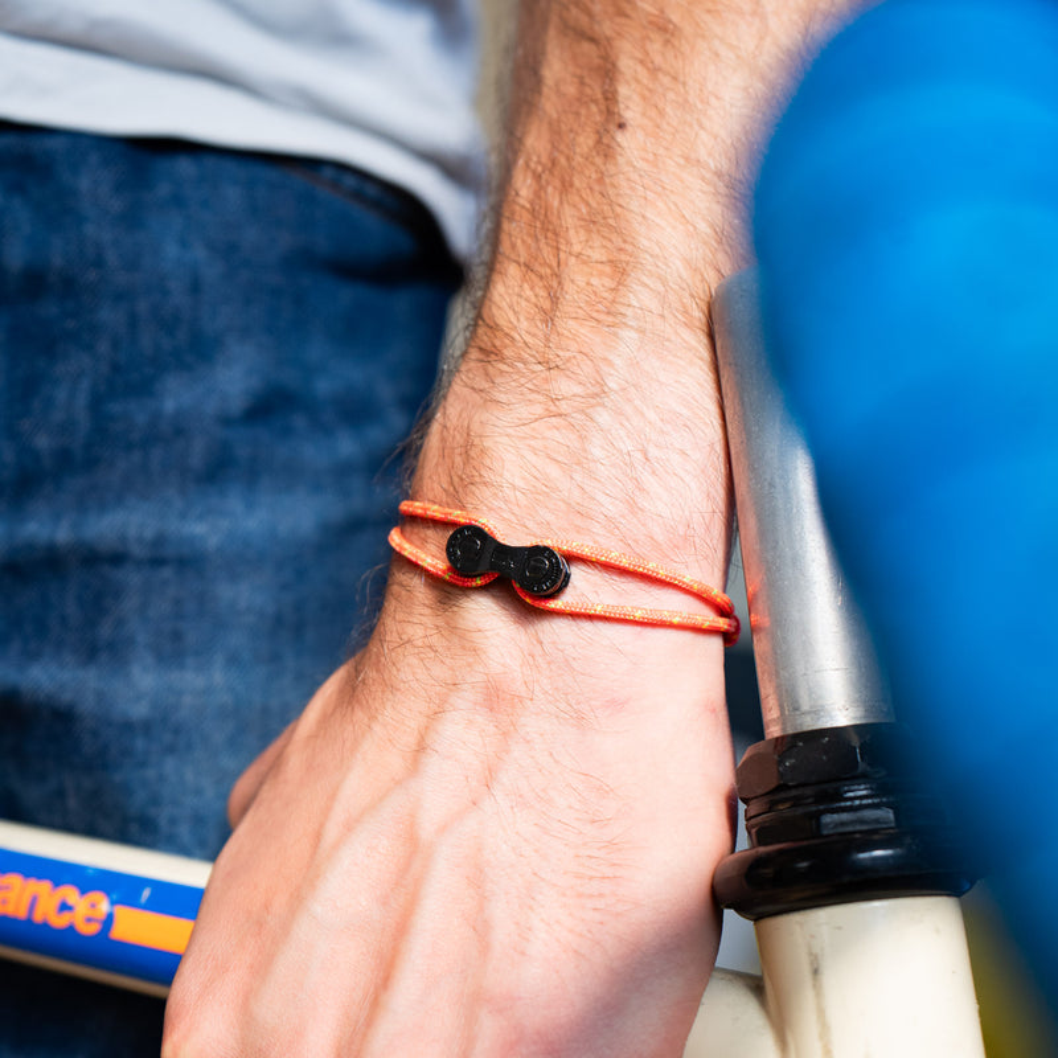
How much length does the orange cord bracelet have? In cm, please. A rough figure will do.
6

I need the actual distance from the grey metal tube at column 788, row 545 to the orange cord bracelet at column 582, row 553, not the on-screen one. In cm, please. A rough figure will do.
4

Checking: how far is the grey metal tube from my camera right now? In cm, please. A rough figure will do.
24

